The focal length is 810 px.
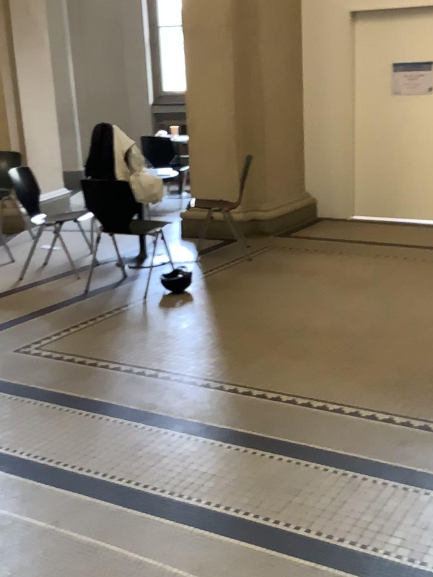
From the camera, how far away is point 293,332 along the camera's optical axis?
185 inches

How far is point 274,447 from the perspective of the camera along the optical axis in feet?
10.8

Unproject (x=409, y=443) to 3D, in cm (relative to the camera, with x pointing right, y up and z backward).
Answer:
(79, -64, -326)

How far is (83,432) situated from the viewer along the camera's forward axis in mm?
3537

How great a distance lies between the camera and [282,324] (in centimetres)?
485

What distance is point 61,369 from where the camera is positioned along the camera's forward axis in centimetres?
430

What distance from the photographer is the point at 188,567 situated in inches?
99.4

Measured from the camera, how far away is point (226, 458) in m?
3.23

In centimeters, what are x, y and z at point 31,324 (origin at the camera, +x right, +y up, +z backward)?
(-114, -22, -505)

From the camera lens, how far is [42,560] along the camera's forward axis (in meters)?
2.62

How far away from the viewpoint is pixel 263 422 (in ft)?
11.7
